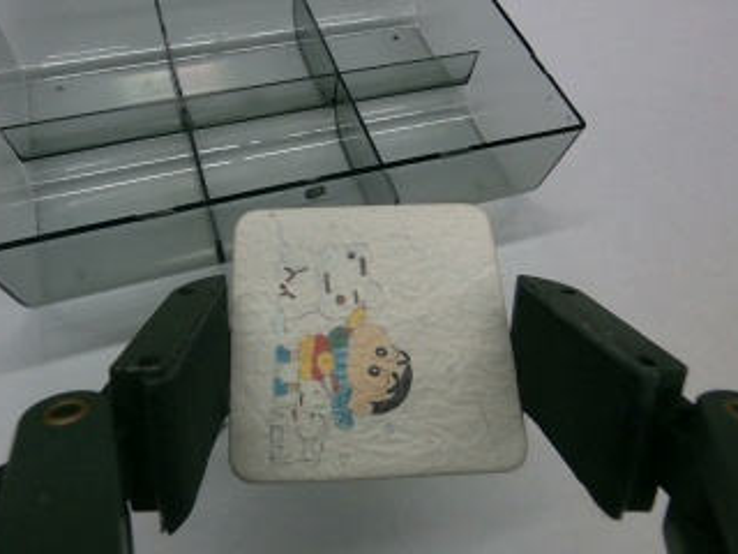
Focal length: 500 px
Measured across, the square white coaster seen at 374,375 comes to 5 cm.
